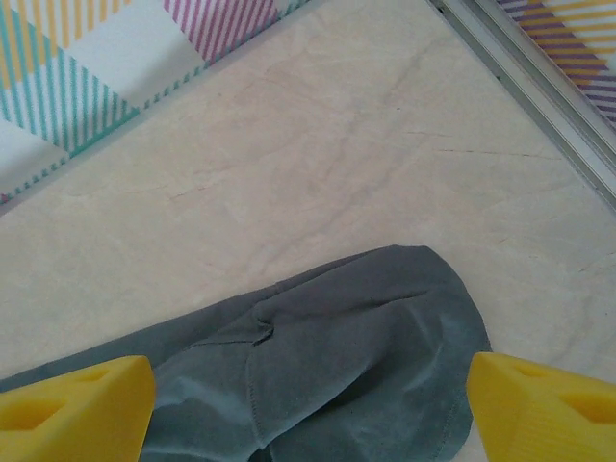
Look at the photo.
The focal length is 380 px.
[INFO] the surface at (130, 416) or the surface at (93, 146) in front: surface at (130, 416)
[INFO] camera-to-surface at (550, 273) distance (cm): 25.2
[INFO] the surface at (89, 313) distance from the surface at (550, 273) (cm): 37.1
[INFO] true distance the surface at (239, 326) to the surface at (320, 120) (cm): 18.1
[INFO] depth reading for the surface at (239, 326) (cm): 28.0
